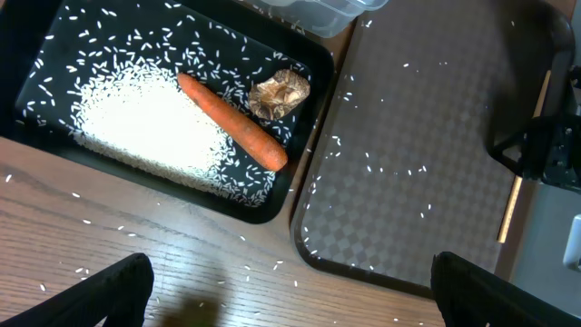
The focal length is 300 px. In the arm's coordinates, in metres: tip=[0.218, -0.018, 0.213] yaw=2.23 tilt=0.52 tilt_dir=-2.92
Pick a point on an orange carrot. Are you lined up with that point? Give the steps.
Orange carrot: pixel (257, 142)
Going straight down, the gripper lands at: (241, 197)
Offset right in the picture ≈ 0.013 m
Offset up in the picture ≈ 0.057 m
Picture right, in the arm's axes = (cos(yaw), sin(yaw)) = (cos(2.23), sin(2.23)) = (-0.612, 0.790)
Picture up, in the arm's axes = (-sin(yaw), cos(yaw)) = (-0.790, -0.612)
Move = offset right × picture right + offset up × picture up = 0.013 × (-0.612, 0.790) + 0.057 × (-0.790, -0.612) = (-0.053, -0.025) m
New position = tip + move = (0.218, -0.018) + (-0.053, -0.025) = (0.165, -0.043) m
Length of the move = √((-0.053)² + (-0.025)²) = 0.059 m
Lined up (within 0.02 m)? 0.059 ≥ 0.02, so no
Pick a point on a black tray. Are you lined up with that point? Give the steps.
Black tray: pixel (29, 17)
Going straight down, the gripper lands at: (241, 197)
Offset right in the picture ≈ -0.186 m
Offset up in the picture ≈ 0.160 m
Picture right, in the arm's axes = (cos(yaw), sin(yaw)) = (cos(2.23), sin(2.23)) = (-0.612, 0.790)
Picture up, in the arm's axes = (-sin(yaw), cos(yaw)) = (-0.790, -0.612)
Move = offset right × picture right + offset up × picture up = -0.186 × (-0.612, 0.790) + 0.160 × (-0.790, -0.612) = (-0.013, -0.245) m
New position = tip + move = (0.218, -0.018) + (-0.013, -0.245) = (0.205, -0.263) m
Length of the move = √((-0.013)² + (-0.245)²) = 0.245 m
Lined up (within 0.02 m)? 0.245 ≥ 0.02, so no
